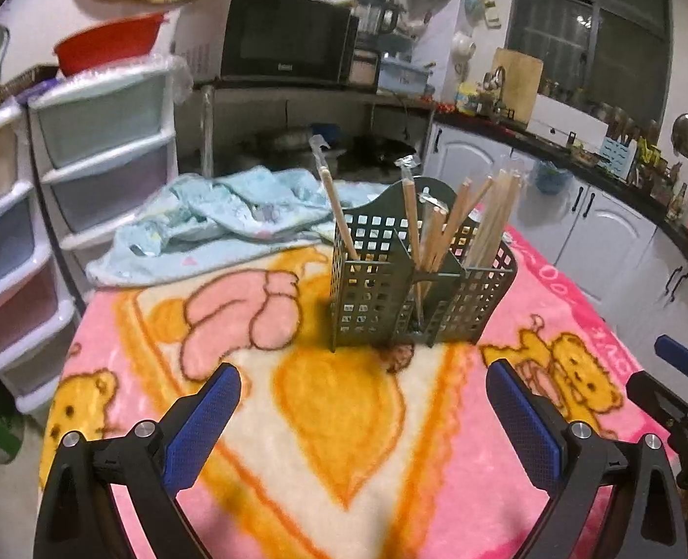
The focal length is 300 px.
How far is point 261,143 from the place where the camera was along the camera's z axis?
93.8 centimetres

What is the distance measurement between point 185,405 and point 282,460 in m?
0.162

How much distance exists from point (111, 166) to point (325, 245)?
0.485 m

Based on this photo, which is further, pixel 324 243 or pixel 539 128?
pixel 539 128

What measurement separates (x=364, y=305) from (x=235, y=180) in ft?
1.246

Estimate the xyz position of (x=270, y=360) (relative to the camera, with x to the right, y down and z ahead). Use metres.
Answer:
(-0.071, 0.078, 0.281)

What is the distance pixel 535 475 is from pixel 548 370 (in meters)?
0.318

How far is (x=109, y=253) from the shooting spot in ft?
1.172

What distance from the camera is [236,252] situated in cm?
40.7

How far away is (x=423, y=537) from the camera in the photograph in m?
0.157

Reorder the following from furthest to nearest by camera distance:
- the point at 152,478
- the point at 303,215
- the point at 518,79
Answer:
the point at 518,79
the point at 303,215
the point at 152,478

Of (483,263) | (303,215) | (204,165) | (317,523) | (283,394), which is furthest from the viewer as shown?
(204,165)

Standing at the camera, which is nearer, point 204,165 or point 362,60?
point 204,165

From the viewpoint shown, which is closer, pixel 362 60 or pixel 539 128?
pixel 362 60

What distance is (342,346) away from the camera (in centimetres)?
30.6

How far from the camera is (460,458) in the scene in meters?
0.213

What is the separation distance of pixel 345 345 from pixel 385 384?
59 mm

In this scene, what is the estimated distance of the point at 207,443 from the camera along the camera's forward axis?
80 mm

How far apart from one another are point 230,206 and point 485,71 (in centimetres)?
191.1

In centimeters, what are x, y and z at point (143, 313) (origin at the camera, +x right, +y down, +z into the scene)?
(-23.8, 3.8, 30.0)

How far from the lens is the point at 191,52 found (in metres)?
0.556

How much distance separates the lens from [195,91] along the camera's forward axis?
1.727ft

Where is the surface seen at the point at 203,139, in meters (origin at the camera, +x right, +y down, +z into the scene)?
(-0.317, -0.311, 0.573)
